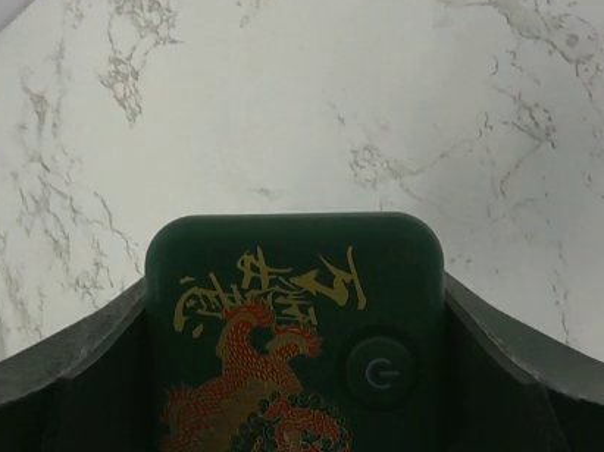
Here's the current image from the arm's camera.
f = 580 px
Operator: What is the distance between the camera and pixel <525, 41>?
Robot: 0.212 m.
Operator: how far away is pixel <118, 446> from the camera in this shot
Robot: 0.099 m.
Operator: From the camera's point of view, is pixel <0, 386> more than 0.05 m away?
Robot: Yes.
